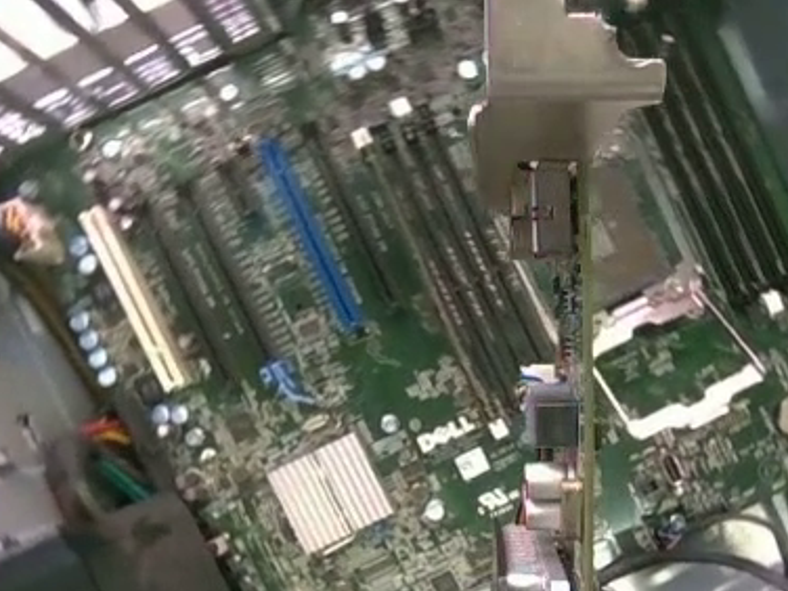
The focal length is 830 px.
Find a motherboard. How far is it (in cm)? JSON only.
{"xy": [288, 277], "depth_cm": 37.4}
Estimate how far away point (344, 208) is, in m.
0.36
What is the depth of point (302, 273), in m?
0.37
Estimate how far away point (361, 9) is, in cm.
36.8
